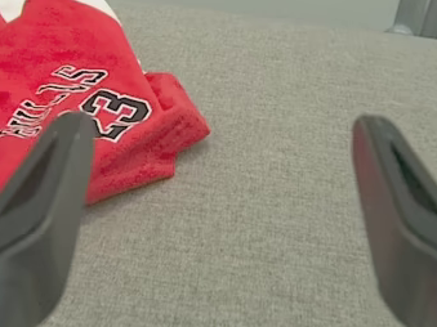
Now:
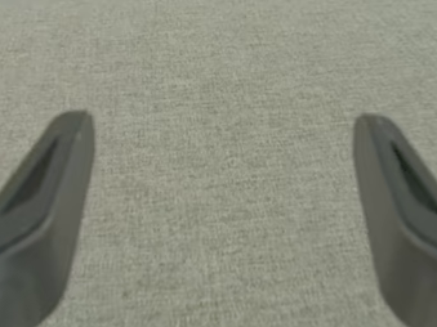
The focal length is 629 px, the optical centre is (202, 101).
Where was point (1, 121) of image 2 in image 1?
[276, 102]
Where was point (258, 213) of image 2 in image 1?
out of view
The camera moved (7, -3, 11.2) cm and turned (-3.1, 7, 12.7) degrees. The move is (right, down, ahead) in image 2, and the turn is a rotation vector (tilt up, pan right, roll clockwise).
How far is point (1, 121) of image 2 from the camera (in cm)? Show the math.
Same point in image 1: (276, 102)
Lens distortion: small
Corrected for the turn = (276, 102) rotated by (3.1, -7, -12.7) degrees = (194, 61)
Parallax in x = 194 - 1 = 193 px
Pixels from centre = 194 - 202 = -8 px
Depth = (focal length * move right - pixels from centre * move ahead) / parallax = (629 * 7 - (-8) * 11.2) / 193 = (4403 - (-89.6)) / 193 = 4492.6 / 193 = 23.3 cm
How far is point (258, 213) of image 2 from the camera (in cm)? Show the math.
Same point in image 1: out of view, so can't triangulate
Depth by eye: about 19.1 cm
